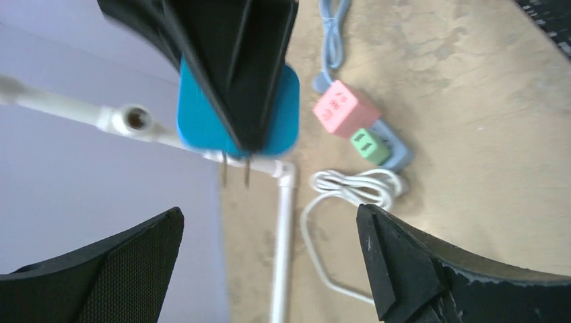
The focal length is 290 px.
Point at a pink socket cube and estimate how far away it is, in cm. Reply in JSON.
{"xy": [345, 112], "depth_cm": 38.4}
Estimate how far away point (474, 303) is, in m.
0.060
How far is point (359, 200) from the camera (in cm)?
40.7
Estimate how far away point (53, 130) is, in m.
0.640
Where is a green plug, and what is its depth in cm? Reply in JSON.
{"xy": [374, 151], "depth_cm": 35.8}
